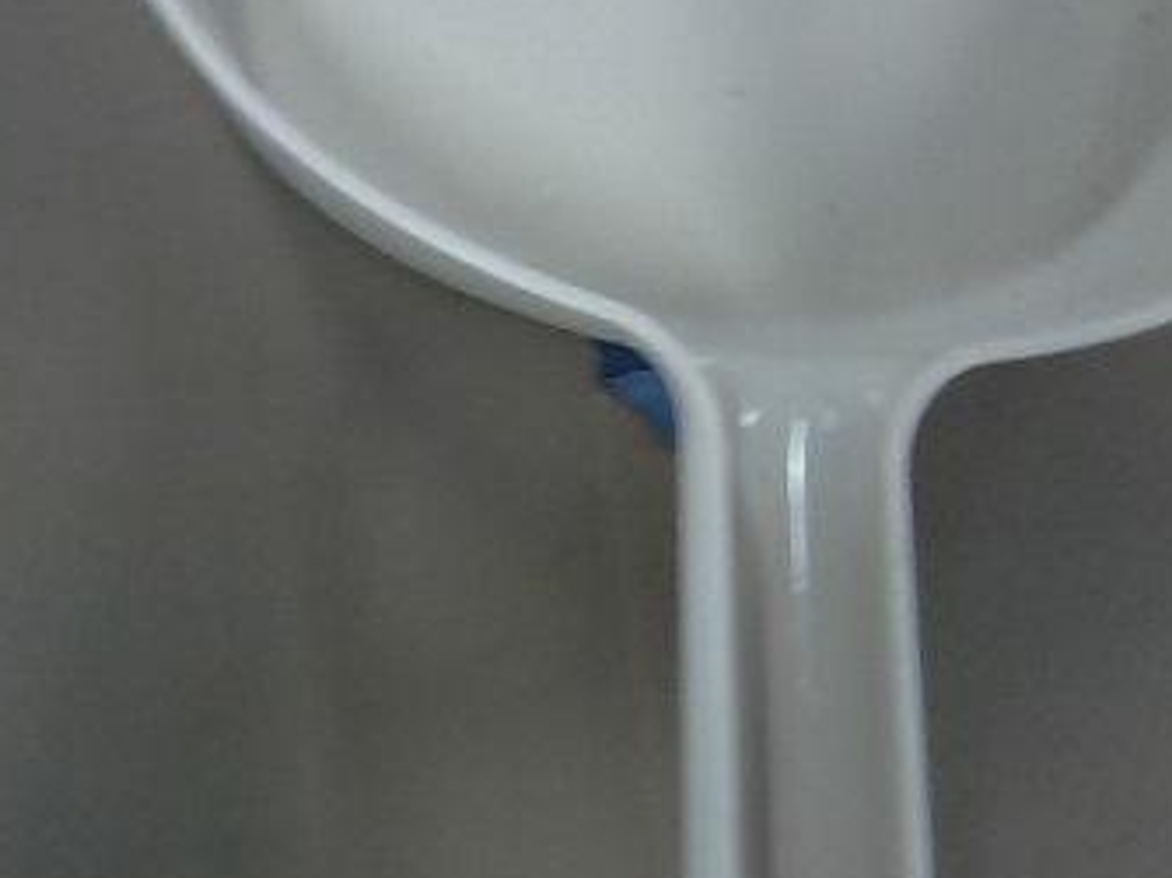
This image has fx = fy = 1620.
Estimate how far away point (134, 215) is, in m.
0.28
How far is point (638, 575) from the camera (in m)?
0.28
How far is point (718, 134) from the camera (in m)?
0.29
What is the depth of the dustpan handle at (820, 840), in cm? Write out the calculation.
Physical size ≈ 3.1 cm
Edge pixels: (686, 842), (924, 839)
Apparent size = √((924 - 686)² + (842 - 839)²) = 238 px
Depth = focal length × physical size / apparent size = 1620 × 3.1 / 238 = 21.1 cm
